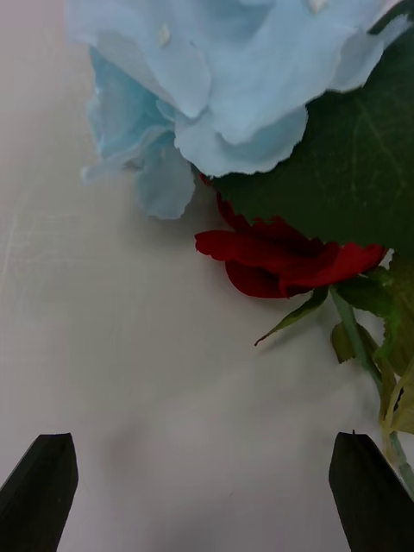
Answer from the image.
1. What's the distance from my viewpoint to the spot at [172, 297]? Use mm. A rough figure will do.
149
2. What's the depth of the spot at [266, 548] in this frame? Use mm. A rough figure will do.
143
3. Checking: how far is the spot at [61, 164] from my camera right now? Use mm. A rough figure will do.
147
4. distance from camera to the spot at [31, 422]? Use mm. A rough figure will do.
132
5. I'd like the distance from the camera to the spot at [53, 153]. Use mm. A rough figure will do.
147
6. depth from camera for the spot at [86, 502]
Use mm. A rough figure will do.
132
